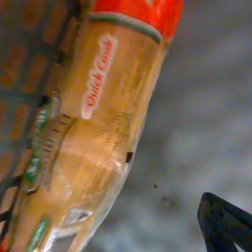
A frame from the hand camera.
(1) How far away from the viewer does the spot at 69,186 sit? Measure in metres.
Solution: 0.151 metres.
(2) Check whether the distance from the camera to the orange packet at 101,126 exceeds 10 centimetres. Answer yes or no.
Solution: Yes.
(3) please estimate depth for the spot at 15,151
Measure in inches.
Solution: 6.6 inches.
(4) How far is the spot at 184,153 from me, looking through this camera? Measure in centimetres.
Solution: 21.7 centimetres.
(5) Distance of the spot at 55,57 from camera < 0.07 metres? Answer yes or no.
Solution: No.
